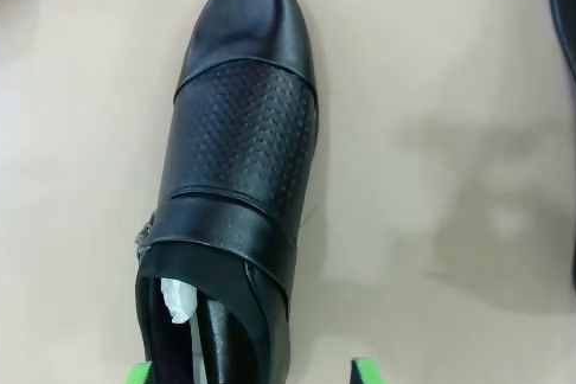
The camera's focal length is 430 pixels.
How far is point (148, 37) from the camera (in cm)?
25.8
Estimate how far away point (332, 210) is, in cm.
24.7
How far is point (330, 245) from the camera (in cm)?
25.2
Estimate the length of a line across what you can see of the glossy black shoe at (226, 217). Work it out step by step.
Physical size ≈ 6.7 cm
Edges: (156, 209), (298, 227)
Apparent size = √((298 − 156)² + (227 − 209)²) = 143 px
